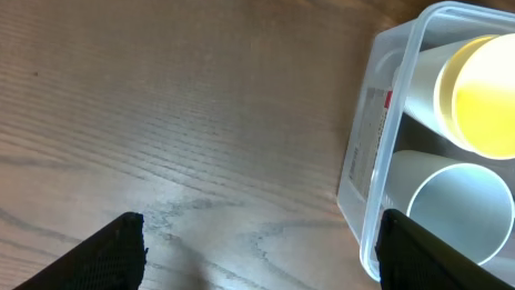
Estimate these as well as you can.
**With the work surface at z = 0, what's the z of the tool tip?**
8.8 in

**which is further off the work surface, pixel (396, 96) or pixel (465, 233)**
pixel (396, 96)

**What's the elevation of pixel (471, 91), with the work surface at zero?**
3.7 in

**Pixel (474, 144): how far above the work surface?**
4.1 in

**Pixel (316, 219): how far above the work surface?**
0.0 in

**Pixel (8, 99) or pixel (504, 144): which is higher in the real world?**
pixel (504, 144)

